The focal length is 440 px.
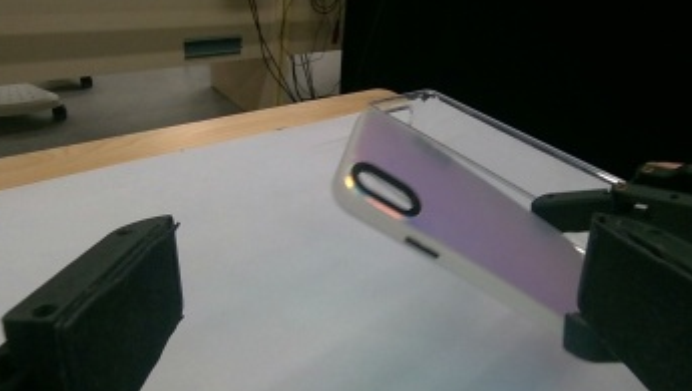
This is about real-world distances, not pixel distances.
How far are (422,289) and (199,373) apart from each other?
0.167 metres

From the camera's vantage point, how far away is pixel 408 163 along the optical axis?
0.665 ft

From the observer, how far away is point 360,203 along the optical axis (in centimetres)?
16.5

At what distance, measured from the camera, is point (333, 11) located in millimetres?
1734

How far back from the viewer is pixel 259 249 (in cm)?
33.9

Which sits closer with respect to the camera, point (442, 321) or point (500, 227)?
point (500, 227)

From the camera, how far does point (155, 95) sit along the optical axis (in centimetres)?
202.0

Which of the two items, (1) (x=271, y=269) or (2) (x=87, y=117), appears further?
(2) (x=87, y=117)

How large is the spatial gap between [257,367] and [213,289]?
0.071 m

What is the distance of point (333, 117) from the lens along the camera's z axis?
0.606 metres

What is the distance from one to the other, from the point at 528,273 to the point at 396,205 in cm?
7.2

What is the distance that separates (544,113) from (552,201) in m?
1.107

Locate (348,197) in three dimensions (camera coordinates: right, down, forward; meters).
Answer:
(0.001, 0.001, 0.165)

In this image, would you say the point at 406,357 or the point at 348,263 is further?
the point at 348,263

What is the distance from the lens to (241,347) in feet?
0.864

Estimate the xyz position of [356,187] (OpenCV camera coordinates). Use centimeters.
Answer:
(0.4, -0.3, 16.5)

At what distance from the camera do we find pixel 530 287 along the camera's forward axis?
0.608 ft
